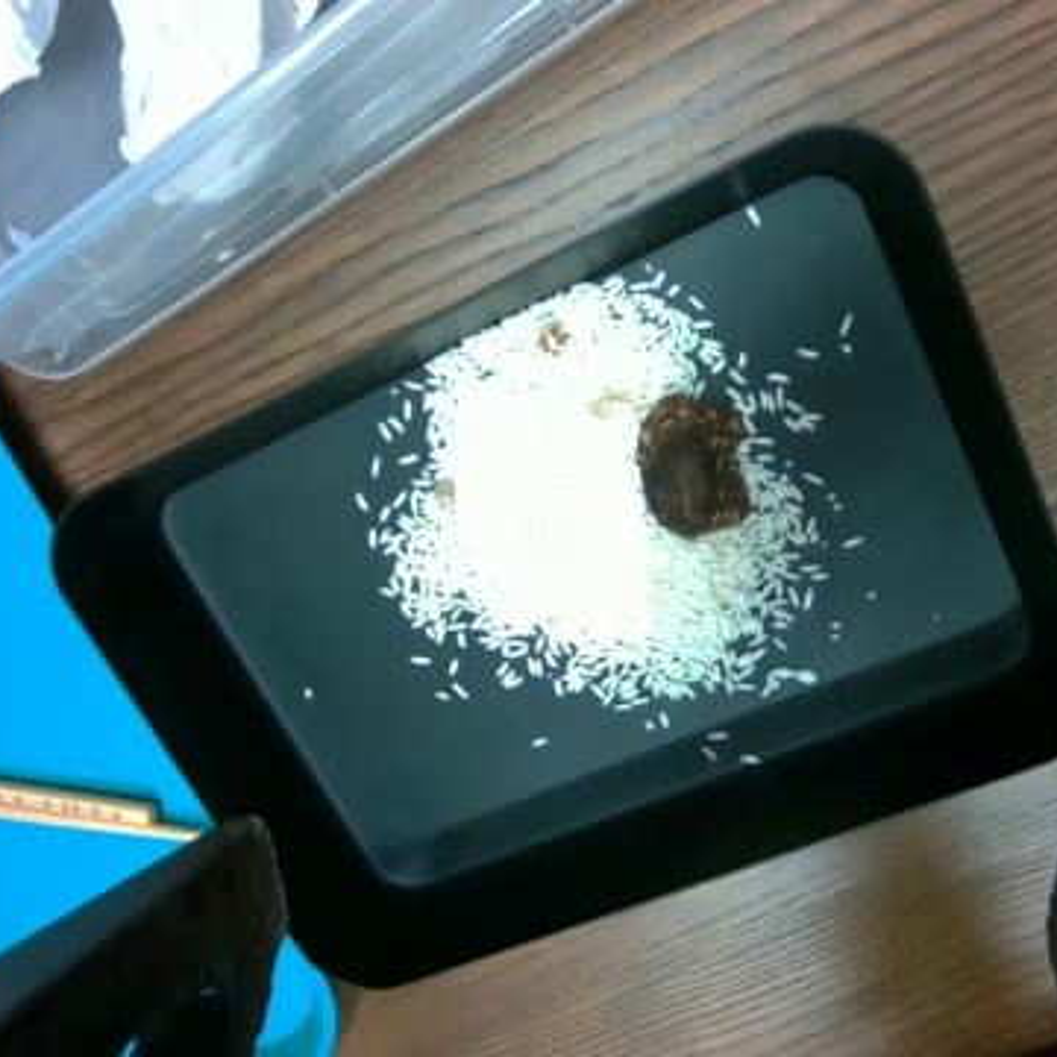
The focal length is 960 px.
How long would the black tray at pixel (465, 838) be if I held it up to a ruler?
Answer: 0.280 m or so.
